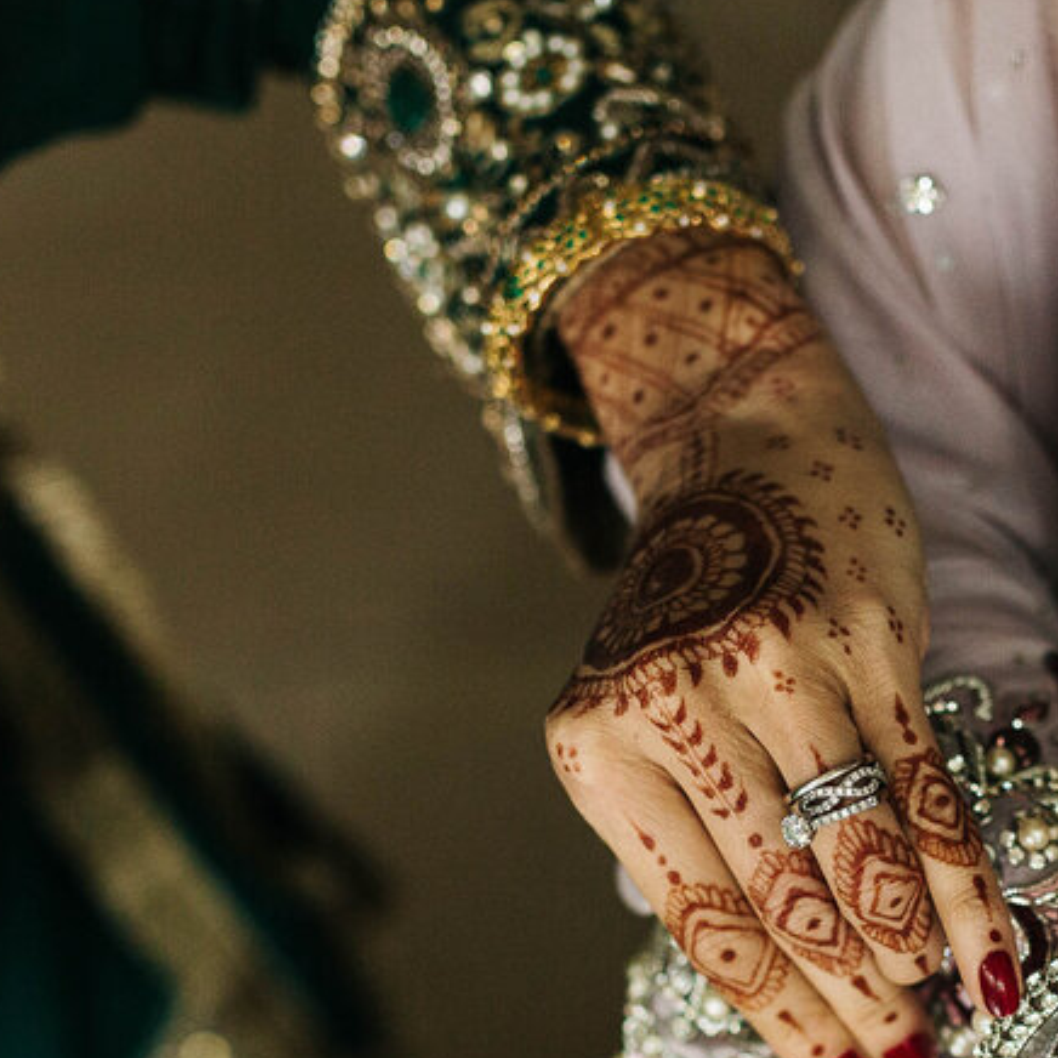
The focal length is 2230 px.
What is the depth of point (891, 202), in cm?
51.6
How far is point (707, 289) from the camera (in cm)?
50.1
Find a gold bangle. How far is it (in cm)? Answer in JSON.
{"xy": [583, 251], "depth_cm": 51.7}
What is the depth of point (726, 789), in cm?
42.3
